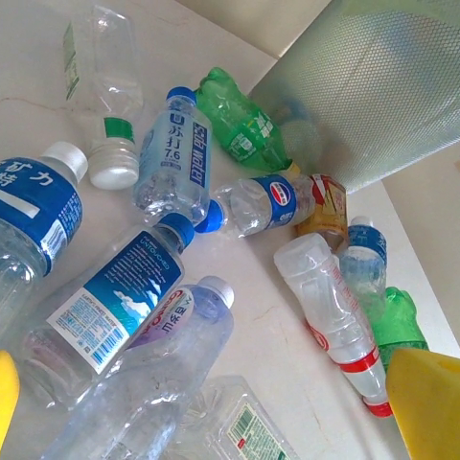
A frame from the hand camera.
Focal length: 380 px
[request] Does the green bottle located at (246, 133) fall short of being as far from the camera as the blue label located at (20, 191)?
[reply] no
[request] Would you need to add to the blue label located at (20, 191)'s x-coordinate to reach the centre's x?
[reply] yes
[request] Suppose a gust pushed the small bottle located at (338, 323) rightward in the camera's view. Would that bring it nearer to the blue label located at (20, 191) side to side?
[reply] no
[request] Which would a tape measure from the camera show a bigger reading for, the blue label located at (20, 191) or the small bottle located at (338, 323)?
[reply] the small bottle
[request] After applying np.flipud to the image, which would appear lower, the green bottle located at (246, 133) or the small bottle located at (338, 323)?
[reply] the green bottle
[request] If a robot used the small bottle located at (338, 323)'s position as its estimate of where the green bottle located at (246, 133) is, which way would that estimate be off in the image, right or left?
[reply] right
